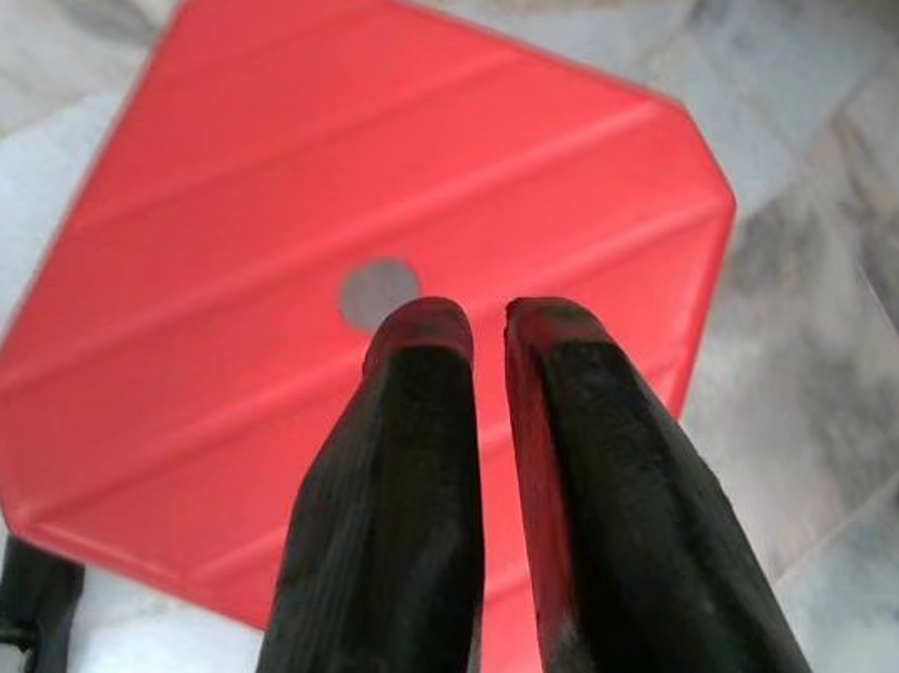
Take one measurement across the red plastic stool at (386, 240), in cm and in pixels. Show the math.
True size ≈ 25.7 cm
Opposite edges: (247, 622), (465, 26)
Size in the image = √((465 - 247)² + (622 - 26)²) = 635 px
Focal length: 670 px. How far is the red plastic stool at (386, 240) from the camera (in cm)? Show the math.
Distance from the camera = focal length × true size / size in the image = 670 × 25.7 / 635 = 27.1 cm
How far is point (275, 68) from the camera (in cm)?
29.1
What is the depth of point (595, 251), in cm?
27.8
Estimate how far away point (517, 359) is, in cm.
8.4
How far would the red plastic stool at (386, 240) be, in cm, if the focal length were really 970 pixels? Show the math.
Distance from the camera = focal length × true size / size in the image = 970 × 25.7 / 635 = 39.3 cm
